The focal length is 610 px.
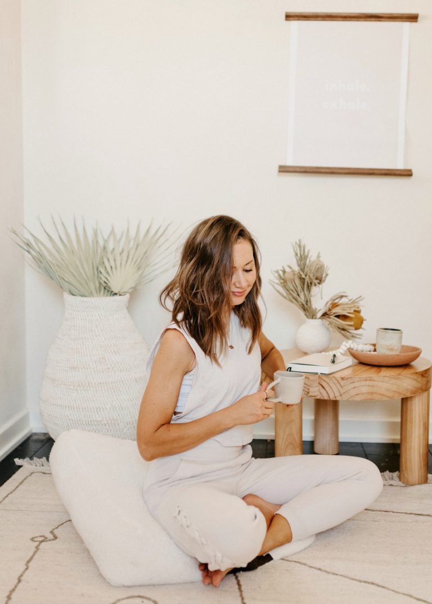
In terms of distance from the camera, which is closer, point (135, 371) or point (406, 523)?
point (406, 523)

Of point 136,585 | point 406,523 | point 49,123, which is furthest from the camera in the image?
point 49,123

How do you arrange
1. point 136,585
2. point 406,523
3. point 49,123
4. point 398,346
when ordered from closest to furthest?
1. point 136,585
2. point 406,523
3. point 398,346
4. point 49,123

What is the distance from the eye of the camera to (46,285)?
2.90m

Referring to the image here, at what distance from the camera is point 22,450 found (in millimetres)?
2650

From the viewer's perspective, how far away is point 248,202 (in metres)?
2.81

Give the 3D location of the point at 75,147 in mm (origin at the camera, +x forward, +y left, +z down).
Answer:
(2824, 654, -718)

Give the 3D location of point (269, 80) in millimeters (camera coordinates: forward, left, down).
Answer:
(2744, -240, -1002)

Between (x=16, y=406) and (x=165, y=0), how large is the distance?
77.2 inches

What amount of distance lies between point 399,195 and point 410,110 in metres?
0.38

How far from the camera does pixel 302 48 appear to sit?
2.71m

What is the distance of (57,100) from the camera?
9.18 ft

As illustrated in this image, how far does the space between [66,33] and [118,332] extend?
140 cm

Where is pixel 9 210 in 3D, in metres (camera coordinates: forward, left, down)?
(2.68, 0.91, -0.40)

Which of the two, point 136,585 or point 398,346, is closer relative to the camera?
point 136,585

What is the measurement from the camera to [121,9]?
2.74 m

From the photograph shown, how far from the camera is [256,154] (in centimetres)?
279

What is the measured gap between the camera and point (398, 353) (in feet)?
7.74

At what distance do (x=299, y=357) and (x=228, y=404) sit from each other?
807 mm

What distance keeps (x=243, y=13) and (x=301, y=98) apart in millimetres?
456

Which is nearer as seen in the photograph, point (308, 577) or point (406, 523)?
point (308, 577)

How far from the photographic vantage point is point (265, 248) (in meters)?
2.84

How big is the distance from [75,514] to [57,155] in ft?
5.67
